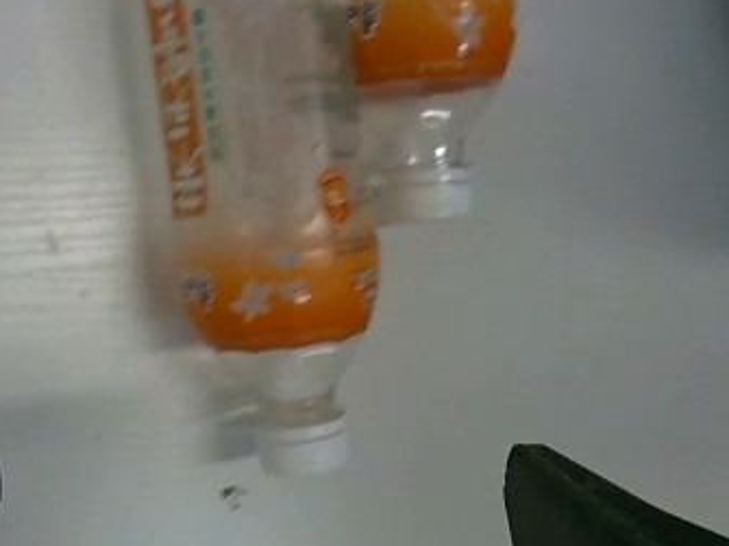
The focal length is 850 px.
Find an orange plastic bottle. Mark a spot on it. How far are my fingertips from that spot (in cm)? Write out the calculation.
Where the fingertips would meet: at (248, 462), depth ≈ 14.9 cm
Orange plastic bottle: at (434, 7), depth ≈ 25.6 cm
Forward = object depth − fingertip depth = 25.6 − 14.9 = 10.7 cm
Right of the fingertips ≈ 5.2 cm
Down from the fingertips ≈ -12.6 cm
Total distance = √(forward² + right² + down²) = √(10.7² + 5.2² + (-12.6)²) = 17.3 cm
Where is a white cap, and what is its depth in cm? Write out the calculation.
Location: (292, 449)
Edges: (259, 453), (348, 445)
Size in pixels = √((348 − 259)² + (453 − 445)²) = 89 px
Real size ≈ 2.9 cm
Distance from the camera = focal length × real size ÷ size in pixels = 850 × 2.9 ÷ 89 = 27.7 cm
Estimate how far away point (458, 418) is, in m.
0.347
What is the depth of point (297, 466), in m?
0.273
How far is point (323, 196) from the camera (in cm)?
24.4
